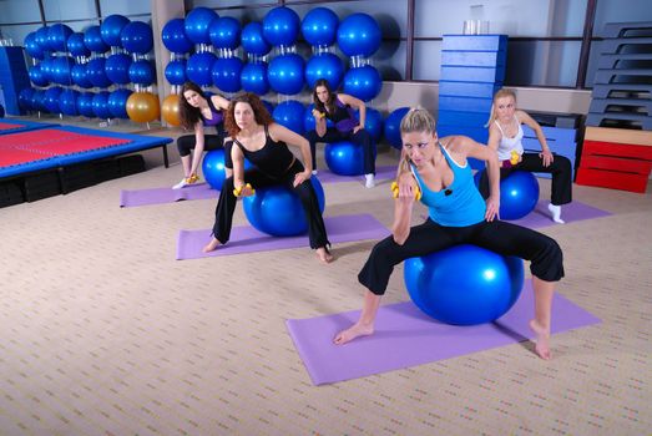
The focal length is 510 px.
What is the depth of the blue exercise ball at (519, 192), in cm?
335.4
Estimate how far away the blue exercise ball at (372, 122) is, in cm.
523.4
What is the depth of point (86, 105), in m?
7.762
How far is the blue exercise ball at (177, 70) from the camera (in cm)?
653.5
